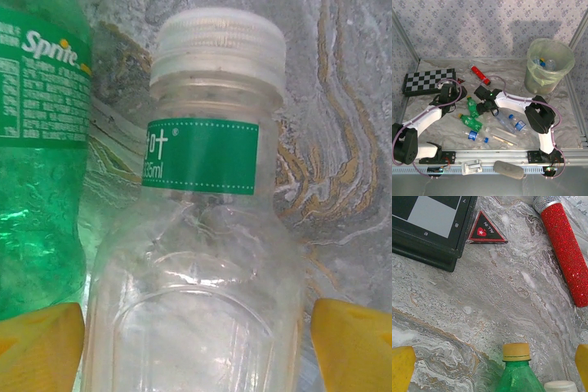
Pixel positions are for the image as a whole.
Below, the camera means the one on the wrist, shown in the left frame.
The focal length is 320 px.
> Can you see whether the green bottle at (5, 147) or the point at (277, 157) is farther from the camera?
the point at (277, 157)
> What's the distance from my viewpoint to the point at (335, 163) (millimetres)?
about 120 mm
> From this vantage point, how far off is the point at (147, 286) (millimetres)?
about 84 mm
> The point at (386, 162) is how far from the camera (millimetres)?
about 118 mm
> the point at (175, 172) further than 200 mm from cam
nope
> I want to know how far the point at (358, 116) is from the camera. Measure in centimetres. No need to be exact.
about 12 cm
